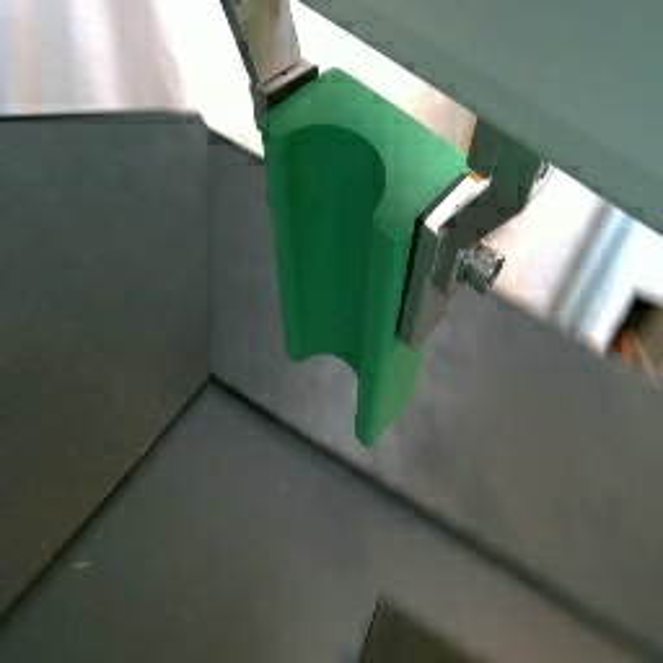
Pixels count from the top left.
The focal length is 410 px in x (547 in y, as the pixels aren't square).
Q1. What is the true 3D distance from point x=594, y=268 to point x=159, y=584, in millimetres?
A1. 517

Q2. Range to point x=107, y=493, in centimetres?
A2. 30

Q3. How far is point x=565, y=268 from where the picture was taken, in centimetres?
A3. 52

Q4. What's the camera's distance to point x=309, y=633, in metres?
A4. 0.29

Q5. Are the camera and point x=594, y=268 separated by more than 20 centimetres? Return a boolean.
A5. True

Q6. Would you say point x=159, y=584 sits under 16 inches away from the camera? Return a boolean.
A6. True

